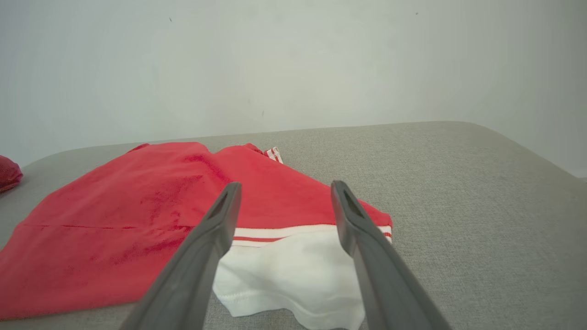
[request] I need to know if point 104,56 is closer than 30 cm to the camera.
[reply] No
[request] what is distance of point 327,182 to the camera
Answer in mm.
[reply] About 288 mm
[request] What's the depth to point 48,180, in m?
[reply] About 0.376 m
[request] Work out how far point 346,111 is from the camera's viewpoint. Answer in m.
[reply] About 0.616 m
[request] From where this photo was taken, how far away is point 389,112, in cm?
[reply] About 61.0 cm
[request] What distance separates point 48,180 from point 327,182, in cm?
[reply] About 48.3 cm
